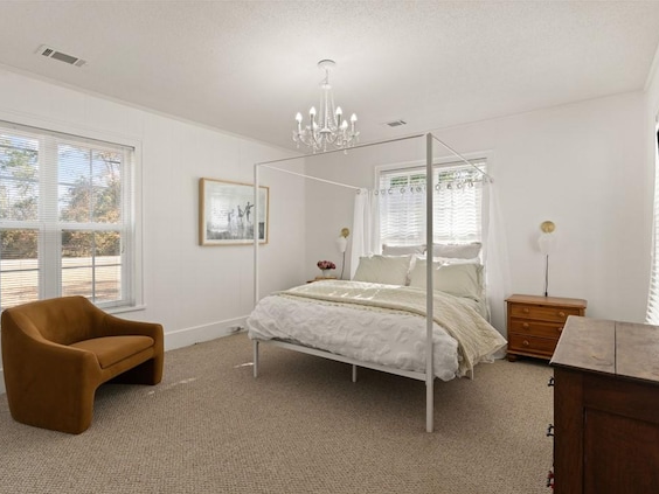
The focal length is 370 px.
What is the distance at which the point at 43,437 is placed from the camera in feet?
7.50

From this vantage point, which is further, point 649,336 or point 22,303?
point 22,303

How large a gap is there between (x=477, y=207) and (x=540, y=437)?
2.54m

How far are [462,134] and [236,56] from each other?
2.79 meters

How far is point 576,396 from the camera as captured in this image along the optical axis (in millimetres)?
1301

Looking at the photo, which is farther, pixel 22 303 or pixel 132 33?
pixel 22 303

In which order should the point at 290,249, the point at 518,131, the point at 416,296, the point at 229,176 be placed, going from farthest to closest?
the point at 290,249 → the point at 229,176 → the point at 518,131 → the point at 416,296

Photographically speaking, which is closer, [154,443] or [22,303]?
[154,443]

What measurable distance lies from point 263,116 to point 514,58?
2.46 m

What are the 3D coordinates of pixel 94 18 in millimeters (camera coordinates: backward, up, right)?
(-2252, 1392, -1432)

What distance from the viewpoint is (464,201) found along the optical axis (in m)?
4.29

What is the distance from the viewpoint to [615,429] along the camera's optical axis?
1.25 m

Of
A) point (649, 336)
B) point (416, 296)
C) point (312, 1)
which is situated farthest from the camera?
point (416, 296)

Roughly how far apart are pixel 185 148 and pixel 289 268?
88.7 inches

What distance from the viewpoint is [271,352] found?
13.3 ft

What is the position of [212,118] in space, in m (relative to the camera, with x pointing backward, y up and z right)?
(-4.17, 1.44, -1.32)

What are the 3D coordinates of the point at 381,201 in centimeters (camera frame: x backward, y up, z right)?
(-487, 59, 68)

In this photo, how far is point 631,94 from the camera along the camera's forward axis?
3.45 metres

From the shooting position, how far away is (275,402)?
9.18ft

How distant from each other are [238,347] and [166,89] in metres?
2.74

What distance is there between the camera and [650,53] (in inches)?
106

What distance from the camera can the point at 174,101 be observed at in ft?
11.9

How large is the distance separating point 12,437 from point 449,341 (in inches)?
110
